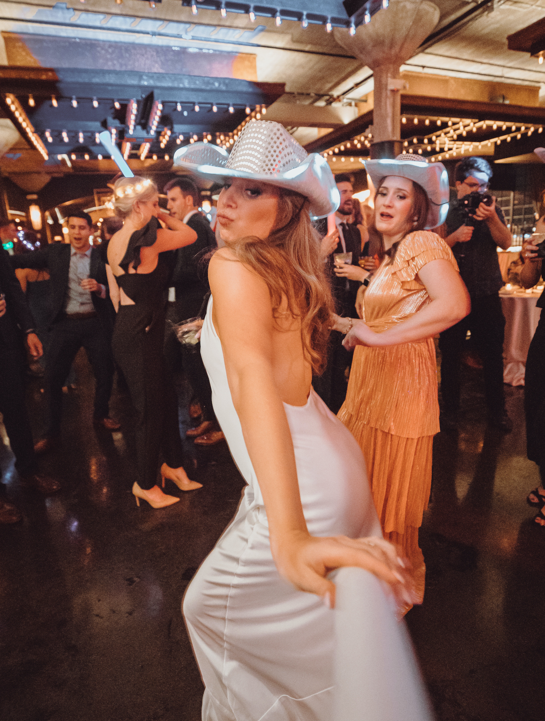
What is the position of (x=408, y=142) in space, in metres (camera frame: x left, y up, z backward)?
(-3.56, 5.69, -11.76)

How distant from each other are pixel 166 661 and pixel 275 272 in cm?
154

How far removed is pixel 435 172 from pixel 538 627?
177cm

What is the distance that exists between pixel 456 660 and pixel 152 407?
184cm

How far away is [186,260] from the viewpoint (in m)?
3.51

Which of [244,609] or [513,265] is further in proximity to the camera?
[513,265]

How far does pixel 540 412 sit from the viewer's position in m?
2.48

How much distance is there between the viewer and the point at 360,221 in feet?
17.4

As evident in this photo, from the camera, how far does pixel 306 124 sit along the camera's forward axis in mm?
9961

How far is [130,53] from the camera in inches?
283

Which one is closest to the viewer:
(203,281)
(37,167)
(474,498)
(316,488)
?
(316,488)

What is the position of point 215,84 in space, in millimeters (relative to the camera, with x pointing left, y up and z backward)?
(819, 3966, -6465)

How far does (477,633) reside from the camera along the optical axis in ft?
5.64

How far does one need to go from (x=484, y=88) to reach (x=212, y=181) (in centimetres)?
1113

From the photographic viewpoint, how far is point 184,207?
3623 millimetres

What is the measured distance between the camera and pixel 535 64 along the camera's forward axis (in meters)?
8.73

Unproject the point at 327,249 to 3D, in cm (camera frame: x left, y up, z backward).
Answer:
(-38, 76, -309)

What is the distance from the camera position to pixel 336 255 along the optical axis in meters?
3.09

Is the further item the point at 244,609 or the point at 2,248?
the point at 2,248

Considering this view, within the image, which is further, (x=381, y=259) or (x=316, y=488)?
(x=381, y=259)

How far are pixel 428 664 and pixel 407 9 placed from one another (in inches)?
274

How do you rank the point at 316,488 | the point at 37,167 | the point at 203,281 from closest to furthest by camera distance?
the point at 316,488, the point at 203,281, the point at 37,167

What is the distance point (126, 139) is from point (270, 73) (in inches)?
121
